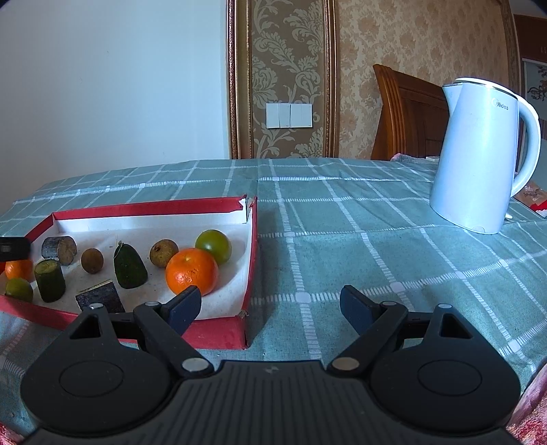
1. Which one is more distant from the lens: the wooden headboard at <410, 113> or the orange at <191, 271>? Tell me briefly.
The wooden headboard sits farther back.
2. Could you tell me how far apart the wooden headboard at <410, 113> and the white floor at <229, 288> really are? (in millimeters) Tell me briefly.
Estimated: 1115 mm.
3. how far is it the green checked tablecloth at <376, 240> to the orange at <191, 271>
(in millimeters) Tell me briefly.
Straight line: 210 mm.
